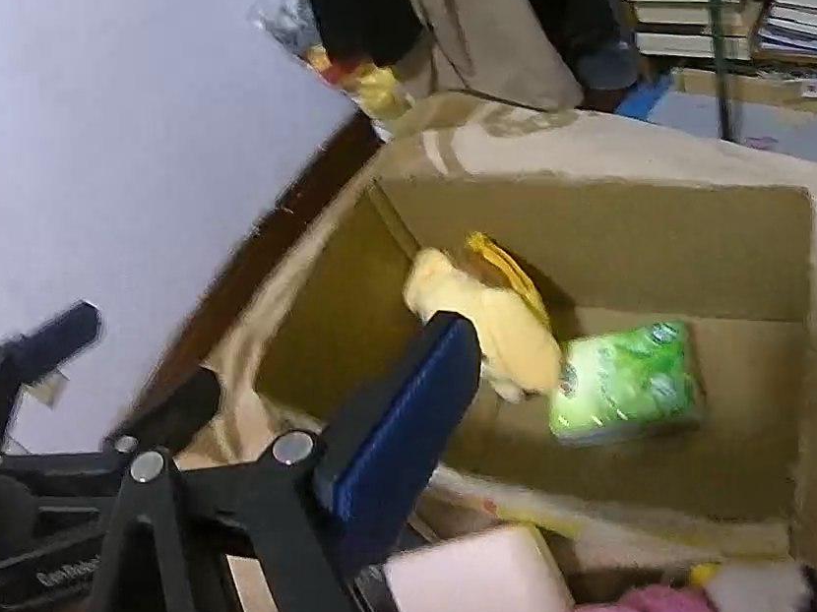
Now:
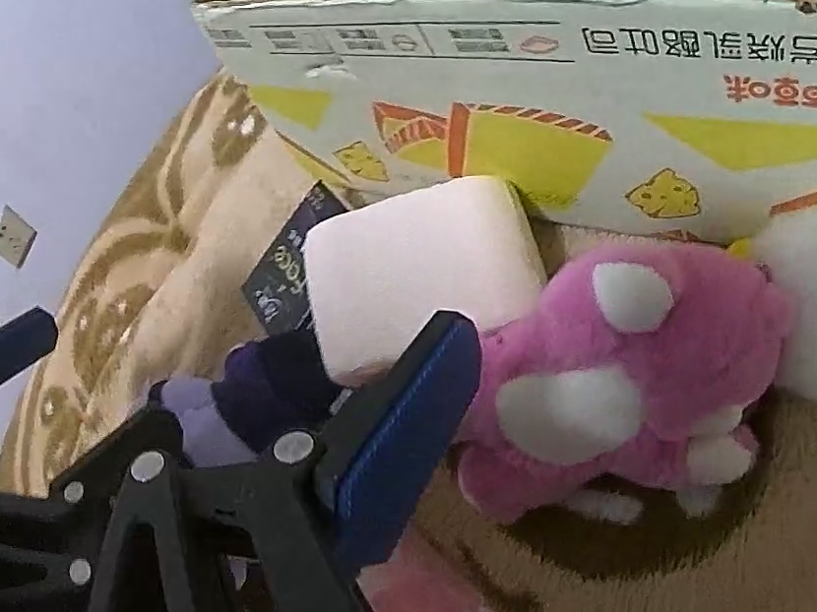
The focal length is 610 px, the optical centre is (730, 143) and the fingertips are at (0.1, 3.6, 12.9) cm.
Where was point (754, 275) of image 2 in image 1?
out of view
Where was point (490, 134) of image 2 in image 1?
[512, 506]
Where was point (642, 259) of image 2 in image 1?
out of view
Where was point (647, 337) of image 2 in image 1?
out of view
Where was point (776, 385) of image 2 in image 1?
out of view
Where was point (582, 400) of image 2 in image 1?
out of view
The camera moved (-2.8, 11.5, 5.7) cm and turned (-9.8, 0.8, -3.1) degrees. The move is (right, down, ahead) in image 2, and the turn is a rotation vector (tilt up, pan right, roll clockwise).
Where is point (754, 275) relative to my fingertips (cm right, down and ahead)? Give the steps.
Same point in image 1: out of view, so can't triangulate
Depth ≈ 15.4 cm
Right of the camera = (x - centre x) · depth / focal length = (754 - 730) · 15.4 / 610 = 0.6 cm
Down from the camera = (y - centre y) · depth / focal length = (275 - 143) · 15.4 / 610 = 3.3 cm
From the fingertips = (right, down, depth) - fingertips = (0.6, 3.3, 15.4) - (0.1, 3.6, 12.9) = (0.5, -0.3, 2.5) cm
Between the fingers? no
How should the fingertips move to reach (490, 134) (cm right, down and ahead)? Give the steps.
Same point in image 1: (512, 506)
Lens distortion: too large to triangulate
Depth ≈ 17.8 cm
Right of the camera ≈ -7.4 cm
Down from the camera ≈ -0.3 cm
From the fingertips = (right, down, depth) - fingertips = (-7.4, -0.3, 17.8) - (0.1, 3.6, 12.9) = (-7.5, -3.9, 4.9) cm
Between the fingers? no
